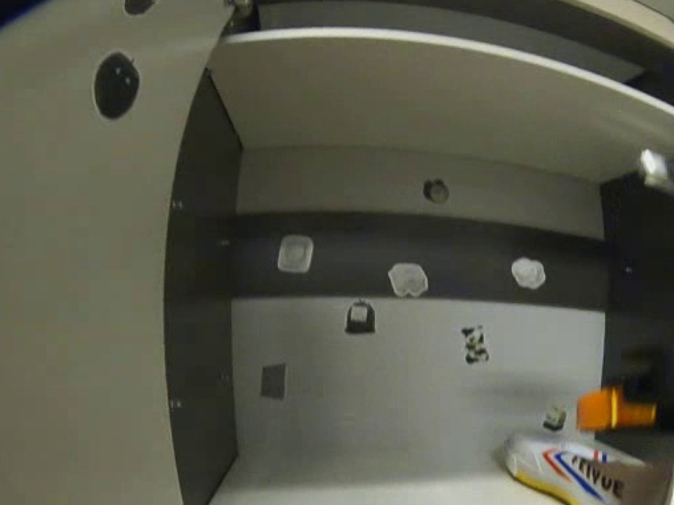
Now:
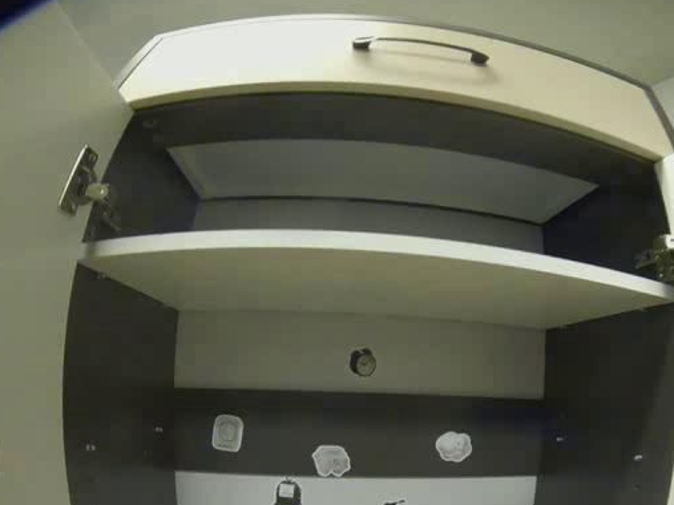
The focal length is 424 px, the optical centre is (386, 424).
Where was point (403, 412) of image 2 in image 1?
[477, 239]
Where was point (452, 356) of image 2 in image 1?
[525, 188]
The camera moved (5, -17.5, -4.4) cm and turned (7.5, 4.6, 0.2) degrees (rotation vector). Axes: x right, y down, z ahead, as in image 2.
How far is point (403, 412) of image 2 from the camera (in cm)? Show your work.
Same point in image 1: (477, 239)
Lens distortion: too large to triangulate
Estimated depth ≈ 52.9 cm
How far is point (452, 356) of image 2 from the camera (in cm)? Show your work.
Same point in image 1: (525, 188)
Lens distortion: too large to triangulate
Estimated depth ≈ 52.7 cm
